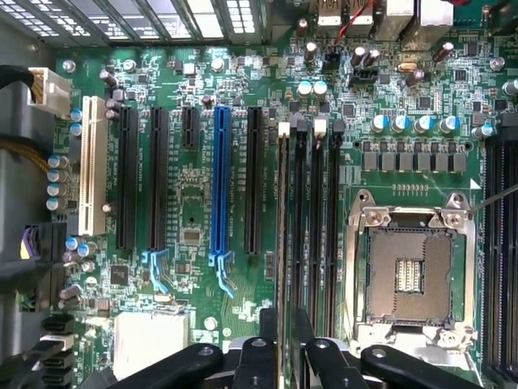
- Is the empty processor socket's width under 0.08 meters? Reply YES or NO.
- YES
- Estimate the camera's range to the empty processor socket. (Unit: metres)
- about 0.194 meters
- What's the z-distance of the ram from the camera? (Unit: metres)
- about 0.197 meters
